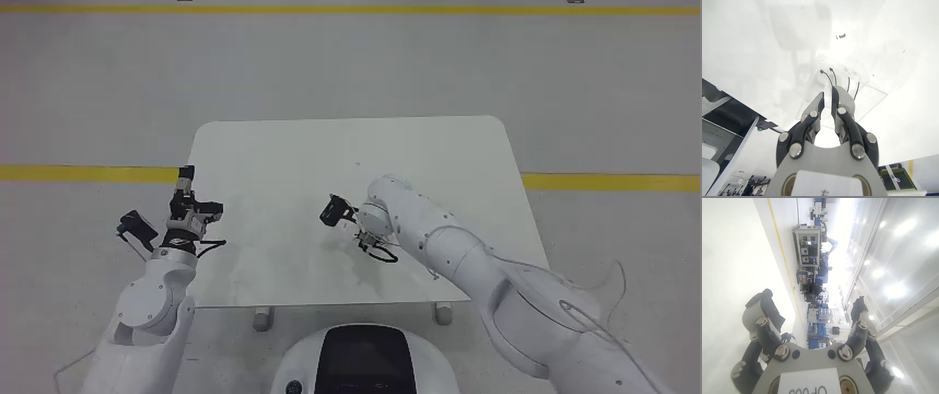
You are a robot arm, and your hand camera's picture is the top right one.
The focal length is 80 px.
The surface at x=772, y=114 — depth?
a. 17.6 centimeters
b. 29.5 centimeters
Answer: a
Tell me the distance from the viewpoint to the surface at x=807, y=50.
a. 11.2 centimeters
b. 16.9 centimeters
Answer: a
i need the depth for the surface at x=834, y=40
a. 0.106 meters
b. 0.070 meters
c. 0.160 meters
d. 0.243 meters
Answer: a
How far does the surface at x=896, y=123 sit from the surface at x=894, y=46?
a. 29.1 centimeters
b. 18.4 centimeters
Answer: b
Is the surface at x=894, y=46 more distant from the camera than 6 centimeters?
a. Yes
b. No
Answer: a
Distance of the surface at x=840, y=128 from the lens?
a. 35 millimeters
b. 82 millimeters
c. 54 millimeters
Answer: b
